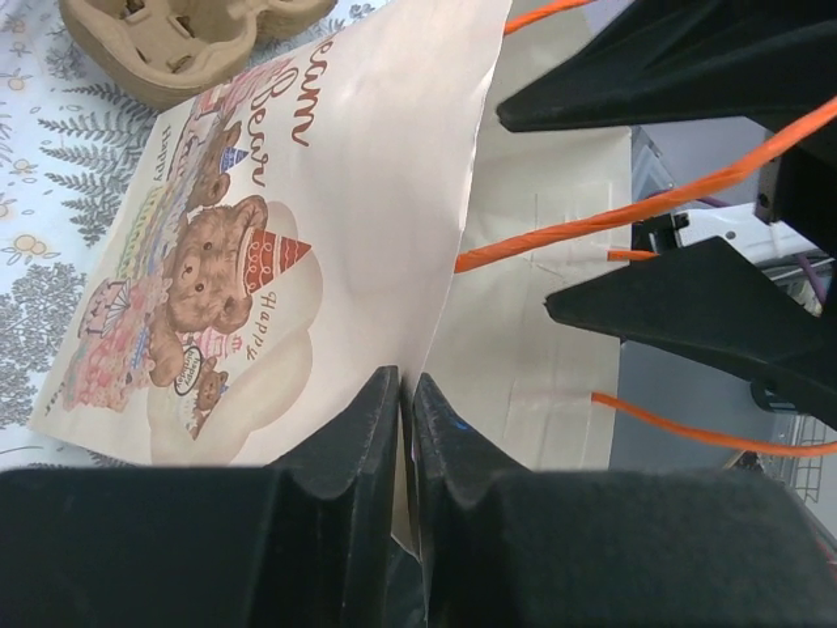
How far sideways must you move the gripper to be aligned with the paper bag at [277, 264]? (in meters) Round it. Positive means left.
+0.04
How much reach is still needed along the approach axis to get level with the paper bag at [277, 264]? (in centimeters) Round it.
4
